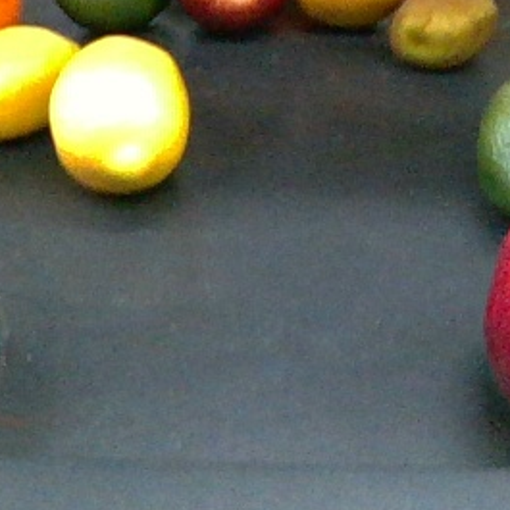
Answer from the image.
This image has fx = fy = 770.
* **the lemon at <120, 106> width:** 6.8 cm
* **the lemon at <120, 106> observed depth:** 36.5 cm
